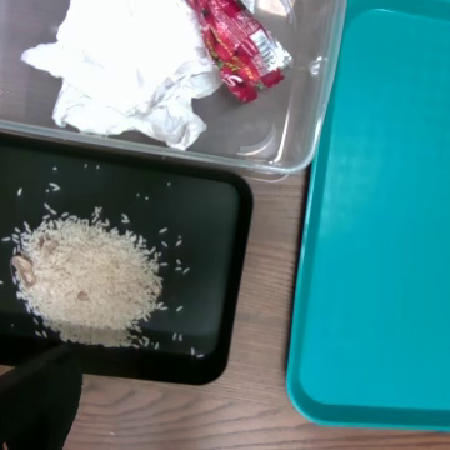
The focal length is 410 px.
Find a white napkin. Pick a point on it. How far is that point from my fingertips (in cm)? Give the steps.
Where the fingertips would meet: pixel (273, 370), depth ≈ 9.5 cm
White napkin: pixel (129, 58), depth ≈ 33.0 cm
Forward = object depth - fingertip depth = 33.0 - 9.5 = 23.5 cm
Right of the fingertips ≈ -12.0 cm
Down from the fingertips ≈ -17.1 cm
Straight-line distance = √(forward² + right² + down²) = √(23.5² + (-12.0)² + (-17.1)²) = 31.4 cm
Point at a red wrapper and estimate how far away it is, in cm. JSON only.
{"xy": [251, 56], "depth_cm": 34.0}
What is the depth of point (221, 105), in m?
0.363
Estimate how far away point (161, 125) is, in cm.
33.6
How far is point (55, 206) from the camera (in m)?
0.358
